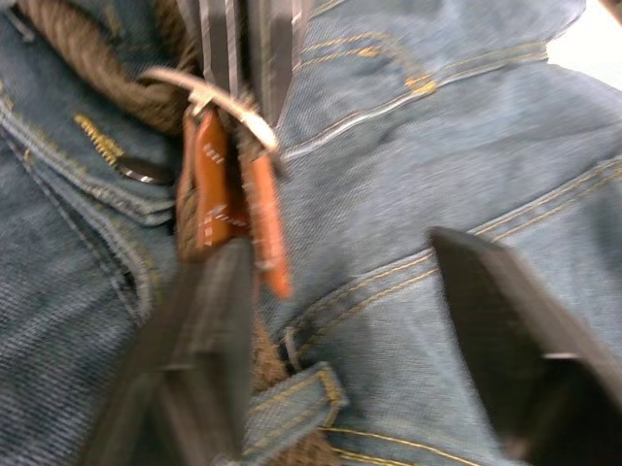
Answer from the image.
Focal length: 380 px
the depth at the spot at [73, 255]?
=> I'd estimate 4.0 inches.
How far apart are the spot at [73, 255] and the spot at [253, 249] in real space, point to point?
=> I get 2.0 inches.
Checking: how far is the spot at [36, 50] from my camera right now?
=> Its depth is about 4.8 inches.
